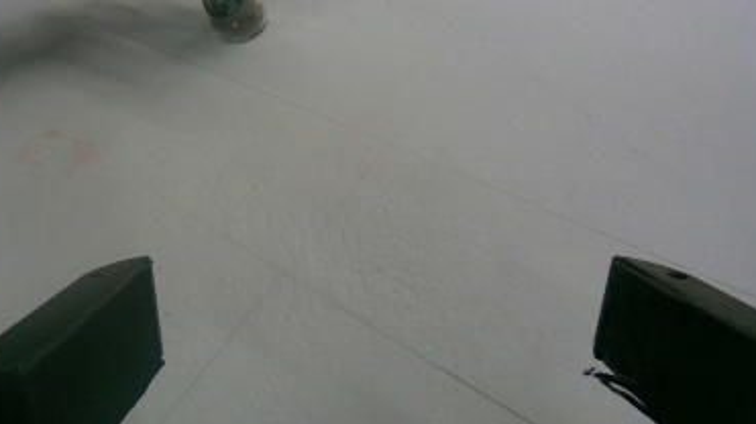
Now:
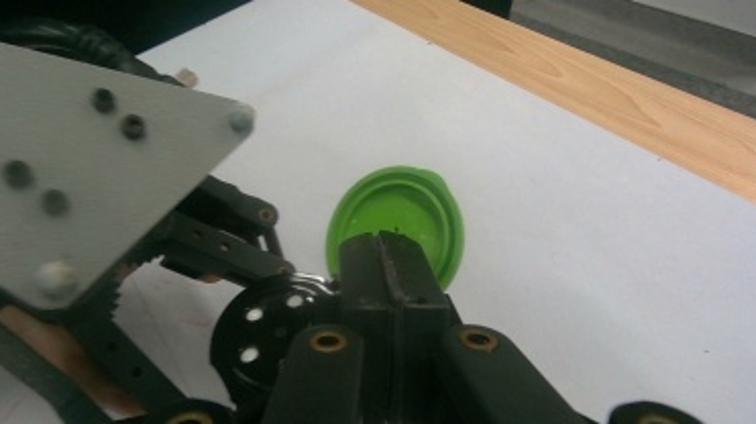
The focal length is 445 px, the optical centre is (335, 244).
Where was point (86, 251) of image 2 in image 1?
moved
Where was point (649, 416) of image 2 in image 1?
on the gripper
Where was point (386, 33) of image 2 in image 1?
out of view
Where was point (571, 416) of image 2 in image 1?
on the gripper
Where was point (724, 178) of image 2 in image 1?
out of view
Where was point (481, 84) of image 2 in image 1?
out of view
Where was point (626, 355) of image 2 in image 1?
out of view
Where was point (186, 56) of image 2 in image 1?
out of view
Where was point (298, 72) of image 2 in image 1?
out of view
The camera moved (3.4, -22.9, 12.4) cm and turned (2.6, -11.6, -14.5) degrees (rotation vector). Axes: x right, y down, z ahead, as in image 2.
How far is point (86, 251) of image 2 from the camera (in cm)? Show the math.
Same point in image 1: it moved, so can't triangulate
Depth by eye ~ 7.9 cm
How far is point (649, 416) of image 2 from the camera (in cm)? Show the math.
Same point in image 1: it moves with the camera, so can't triangulate
Depth by eye ~ 5.6 cm
